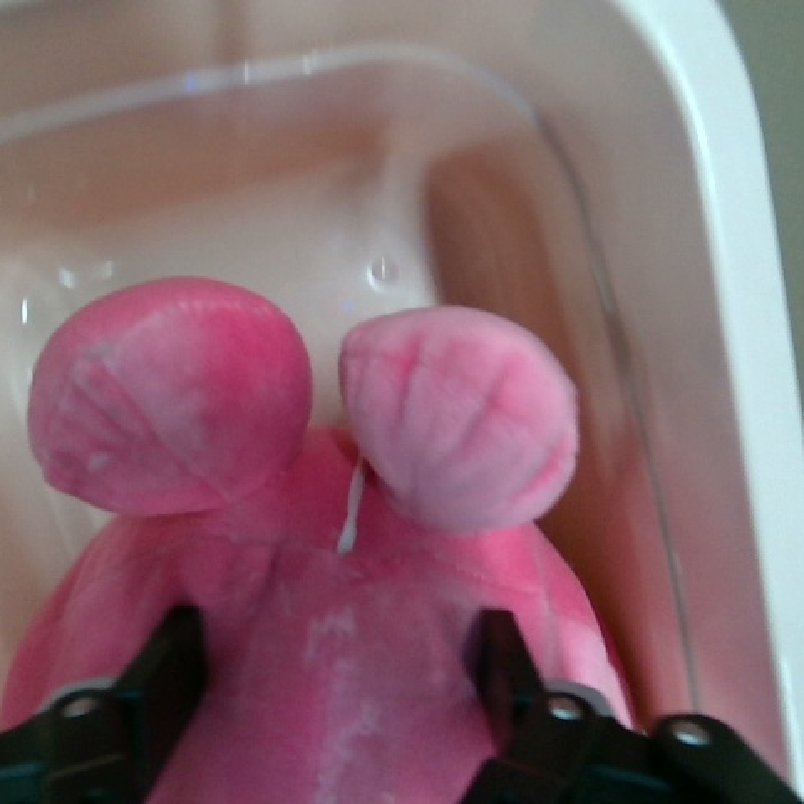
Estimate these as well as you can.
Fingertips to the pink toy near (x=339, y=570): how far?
Roughly 2.2 centimeters
